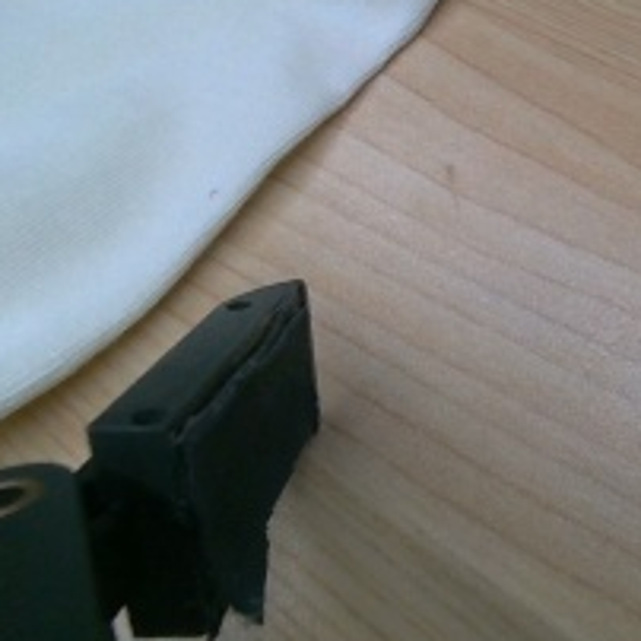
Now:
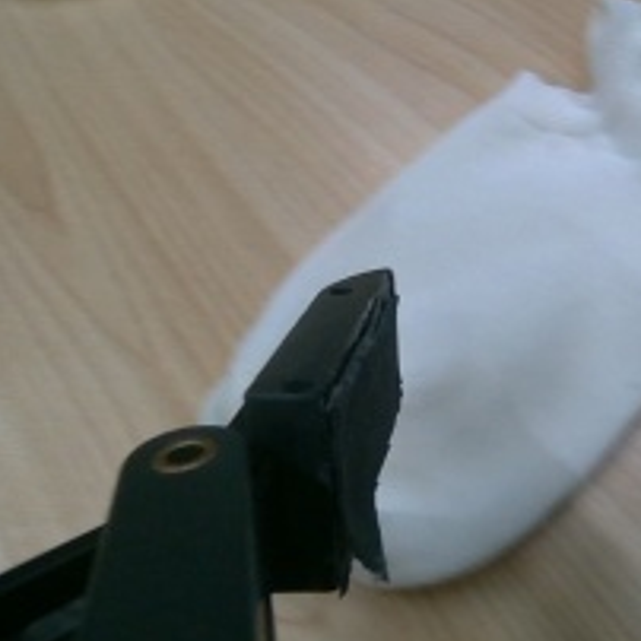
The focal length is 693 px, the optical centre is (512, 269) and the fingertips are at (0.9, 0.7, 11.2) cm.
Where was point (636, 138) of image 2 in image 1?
out of view
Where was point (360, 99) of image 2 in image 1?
out of view
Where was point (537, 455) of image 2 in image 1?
[78, 296]
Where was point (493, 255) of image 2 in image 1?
[49, 87]
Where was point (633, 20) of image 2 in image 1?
out of view
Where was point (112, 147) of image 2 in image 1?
out of view
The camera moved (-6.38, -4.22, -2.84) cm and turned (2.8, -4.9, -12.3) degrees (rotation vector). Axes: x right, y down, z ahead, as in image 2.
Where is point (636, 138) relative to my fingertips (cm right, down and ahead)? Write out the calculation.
Match in image 1: out of view, so can't triangulate
Depth ≈ 18.4 cm
Right of the camera = (x − centre x) × depth / focal length = (636 − 512) × 18.4 / 693 = 3.3 cm
Down from the camera = (y − centre y) × depth / focal length = (138 − 269) × 18.4 / 693 = -3.5 cm
Offset = (right, down, depth) − fingertips = (3.3, -3.5, 18.4) − (0.9, 0.7, 11.2) = (2.4, -4.2, 7.2) cm
Between the fingers? no
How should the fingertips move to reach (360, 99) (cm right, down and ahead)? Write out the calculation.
Match in image 1: out of view, so can't triangulate
Depth ≈ 19.5 cm
Right of the camera = (x − centre x) × depth / focal length = (360 − 512) × 19.5 / 693 = -4.3 cm
Down from the camera = (y − centre y) × depth / focal length = (99 − 269) × 19.5 / 693 = -4.8 cm
Offset = (right, down, depth) − fingertips = (-4.3, -4.8, 19.5) − (0.9, 0.7, 11.2) = (-5.2, -5.5, 8.3) cm
Between the fingers? no
